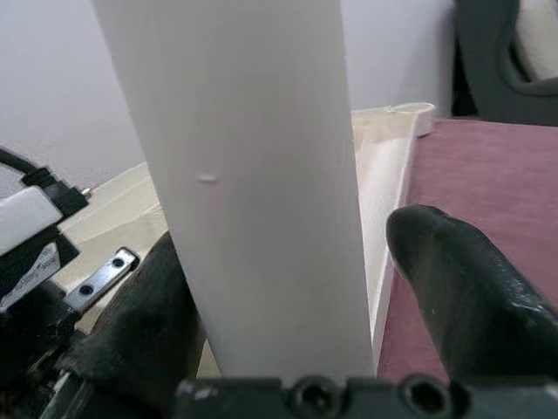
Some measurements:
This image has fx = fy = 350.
How much distance separates the camera from the spot at (54,269), in meters?

That's 0.131 m.

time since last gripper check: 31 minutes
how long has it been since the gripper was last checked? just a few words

31 minutes

Work out how far the spot at (443,289) is from the spot located at (254,175). (in meters)

Roughly 0.046 m.

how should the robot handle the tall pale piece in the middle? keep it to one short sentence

close the fingers gently on its sides and keep it steady so the smooth surface doesn't slip or get scratched.

how far away is the spot located at (254,175) from the camera in this shot
(in meters)

0.059 m or so.

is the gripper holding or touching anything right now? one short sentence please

there's something between its fingers, but it's not clear whether they're actually gripping it.

Can you estimate how far the spot at (135,119) is from the spot at (54,269), in meters?

About 0.097 m, straight-line.

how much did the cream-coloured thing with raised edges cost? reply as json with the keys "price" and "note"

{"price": null, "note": "can't tell the price from the photo"}

